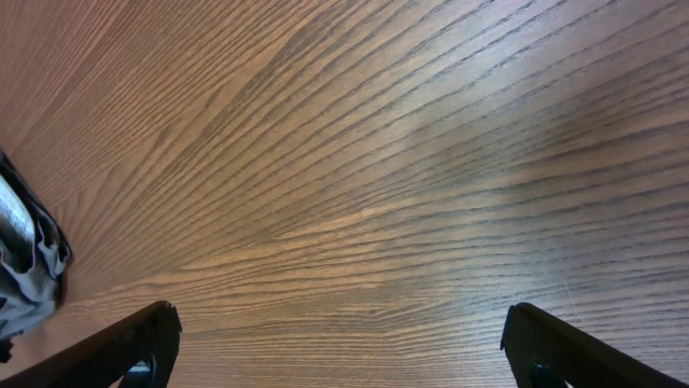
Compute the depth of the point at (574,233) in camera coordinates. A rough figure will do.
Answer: 18 cm
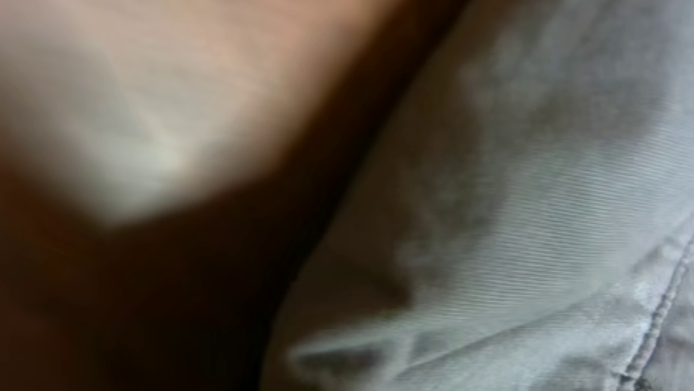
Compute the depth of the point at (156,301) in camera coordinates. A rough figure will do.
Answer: 7 cm
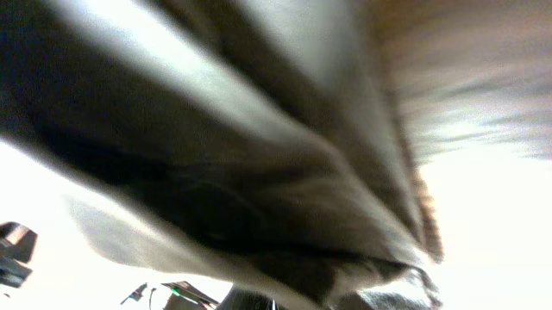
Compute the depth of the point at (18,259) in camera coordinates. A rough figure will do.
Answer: 37 cm
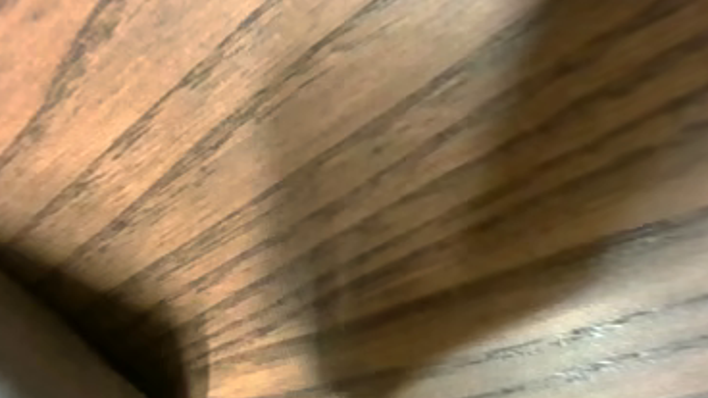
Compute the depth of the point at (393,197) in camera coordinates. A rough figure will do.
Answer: 8 cm
